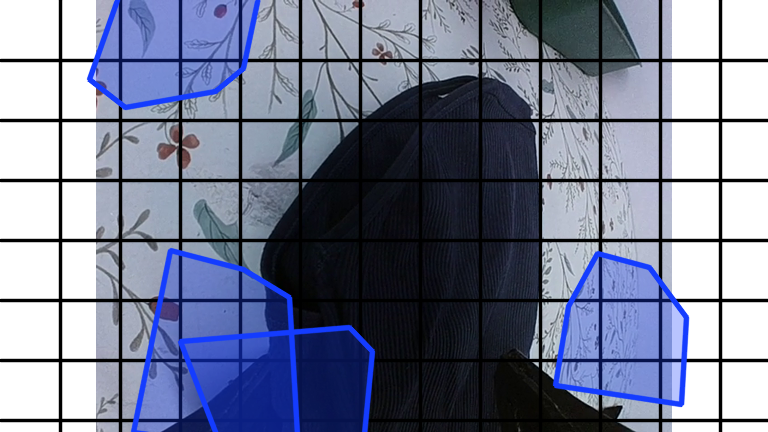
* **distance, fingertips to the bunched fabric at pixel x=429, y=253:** 1.8 in.
